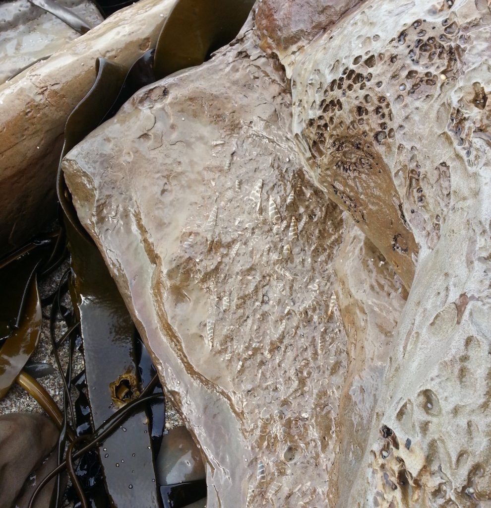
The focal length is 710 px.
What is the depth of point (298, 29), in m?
0.980
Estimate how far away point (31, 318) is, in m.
1.214
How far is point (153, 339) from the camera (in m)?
0.987
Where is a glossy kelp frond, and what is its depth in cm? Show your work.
Position in the image: (134, 81)
Edge pixels: (104, 121), (154, 49)
Span in pixels = sqrt((154 - 104)**2 + (121 - 49)**2) = 88 px
Actual span ~ 14.0 cm
Distance = focal length * actual span / span in pixels = 710 * 14.0 / 88 = 113.0 cm
